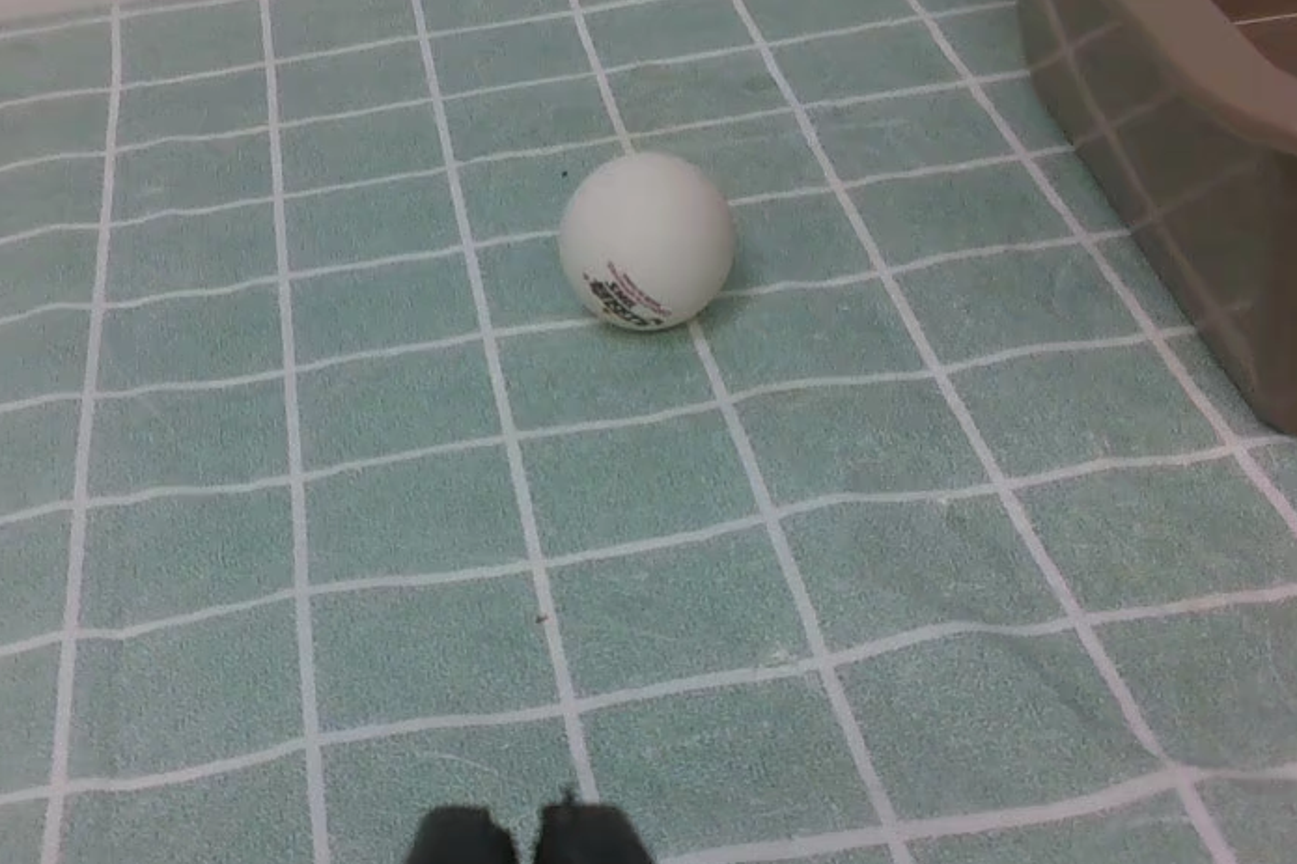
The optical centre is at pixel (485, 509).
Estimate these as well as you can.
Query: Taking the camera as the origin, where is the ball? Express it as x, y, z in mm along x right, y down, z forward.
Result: (34, -56, 351)
